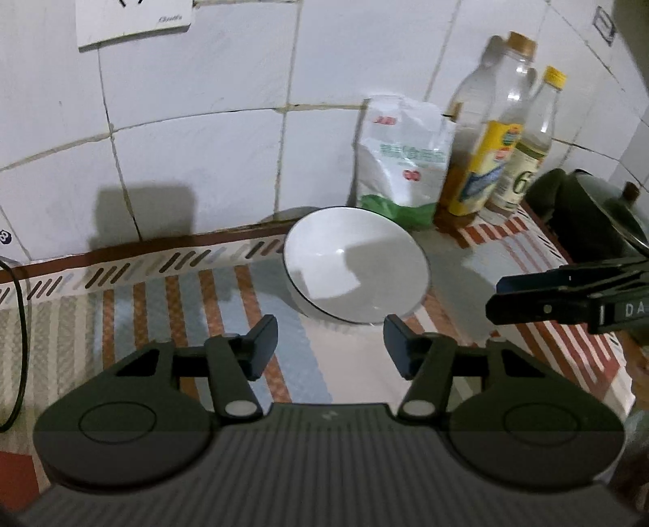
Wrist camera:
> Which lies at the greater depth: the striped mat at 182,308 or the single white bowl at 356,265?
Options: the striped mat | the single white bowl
the single white bowl
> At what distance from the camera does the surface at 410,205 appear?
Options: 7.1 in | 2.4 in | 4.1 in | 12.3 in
12.3 in
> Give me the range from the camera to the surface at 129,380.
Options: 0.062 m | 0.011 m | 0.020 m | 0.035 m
0.062 m
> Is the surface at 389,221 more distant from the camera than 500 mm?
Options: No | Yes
No
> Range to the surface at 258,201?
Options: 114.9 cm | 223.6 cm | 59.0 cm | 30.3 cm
30.3 cm
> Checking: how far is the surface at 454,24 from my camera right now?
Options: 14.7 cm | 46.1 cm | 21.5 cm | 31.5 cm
21.5 cm
